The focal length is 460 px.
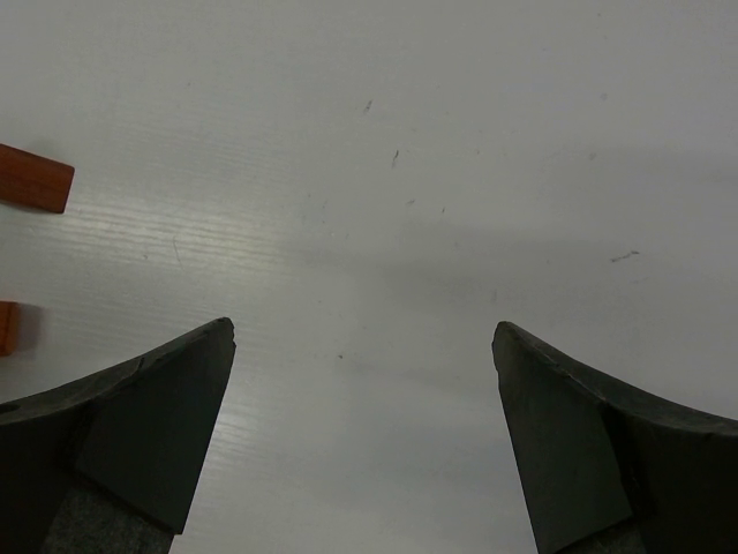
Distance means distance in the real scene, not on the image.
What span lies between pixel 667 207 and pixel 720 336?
8.3 centimetres

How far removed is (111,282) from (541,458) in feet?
0.834

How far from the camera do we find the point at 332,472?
0.256 metres

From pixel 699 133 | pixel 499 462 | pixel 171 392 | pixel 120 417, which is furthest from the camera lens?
pixel 699 133

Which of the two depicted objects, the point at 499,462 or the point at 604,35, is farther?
the point at 604,35

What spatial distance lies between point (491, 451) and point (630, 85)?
0.784 feet

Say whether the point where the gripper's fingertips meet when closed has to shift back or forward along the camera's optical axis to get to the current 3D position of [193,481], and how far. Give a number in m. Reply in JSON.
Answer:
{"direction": "back", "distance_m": 0.030}

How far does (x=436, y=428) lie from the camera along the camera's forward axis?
0.259 meters

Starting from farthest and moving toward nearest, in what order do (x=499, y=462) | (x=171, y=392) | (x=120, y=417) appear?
1. (x=499, y=462)
2. (x=171, y=392)
3. (x=120, y=417)

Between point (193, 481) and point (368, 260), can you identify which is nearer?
point (193, 481)

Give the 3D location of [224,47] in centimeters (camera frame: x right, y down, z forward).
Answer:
(-9.5, -14.0, 27.8)

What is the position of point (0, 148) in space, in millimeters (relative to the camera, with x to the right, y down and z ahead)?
(-207, -69, 245)

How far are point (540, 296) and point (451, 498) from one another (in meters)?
0.127

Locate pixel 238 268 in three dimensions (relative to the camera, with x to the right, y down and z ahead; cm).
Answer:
(-8.2, -0.4, 26.6)

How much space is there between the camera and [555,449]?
97 mm

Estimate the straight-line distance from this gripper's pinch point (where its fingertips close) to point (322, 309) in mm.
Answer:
118

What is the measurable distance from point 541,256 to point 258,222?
16.9 centimetres

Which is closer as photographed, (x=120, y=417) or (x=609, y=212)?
(x=120, y=417)

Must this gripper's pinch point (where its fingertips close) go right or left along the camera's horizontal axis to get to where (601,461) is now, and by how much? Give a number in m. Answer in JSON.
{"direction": "right", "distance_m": 0.043}

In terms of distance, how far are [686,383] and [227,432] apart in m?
0.269

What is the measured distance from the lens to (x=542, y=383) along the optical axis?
0.104 m

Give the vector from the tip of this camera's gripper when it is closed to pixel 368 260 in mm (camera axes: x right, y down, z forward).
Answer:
(-1, -27, 118)

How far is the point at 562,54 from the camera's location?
0.281 metres

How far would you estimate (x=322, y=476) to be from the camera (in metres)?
0.256

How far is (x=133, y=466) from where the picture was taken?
0.091 meters

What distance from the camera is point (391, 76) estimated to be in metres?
0.278

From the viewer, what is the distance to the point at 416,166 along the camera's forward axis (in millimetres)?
273
